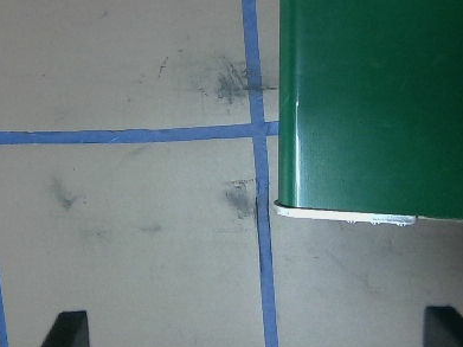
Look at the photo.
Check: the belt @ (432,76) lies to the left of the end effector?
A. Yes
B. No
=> B.
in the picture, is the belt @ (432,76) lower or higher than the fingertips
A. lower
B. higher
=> B.
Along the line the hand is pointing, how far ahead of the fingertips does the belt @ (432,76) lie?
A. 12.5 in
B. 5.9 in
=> B.
